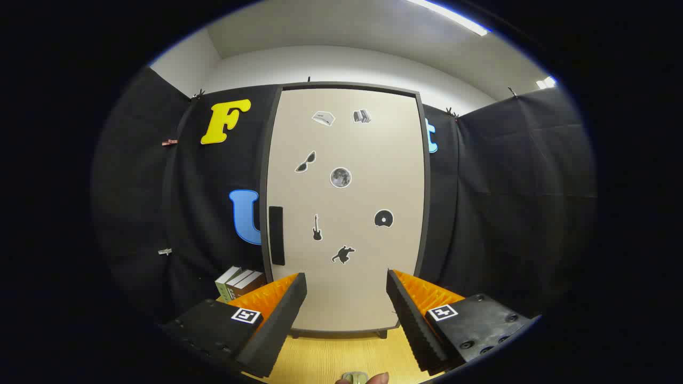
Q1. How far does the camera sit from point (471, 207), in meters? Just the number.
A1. 0.933

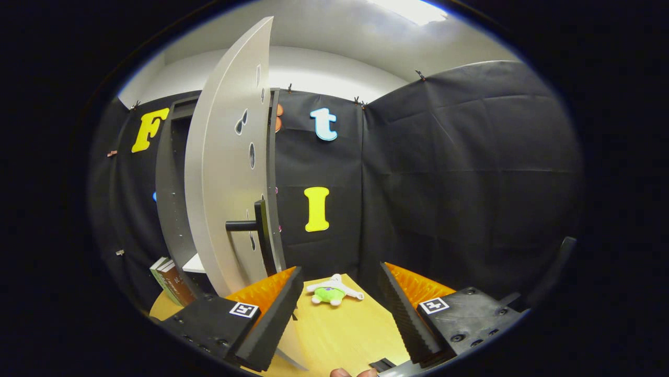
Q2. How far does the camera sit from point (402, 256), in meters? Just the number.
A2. 0.931

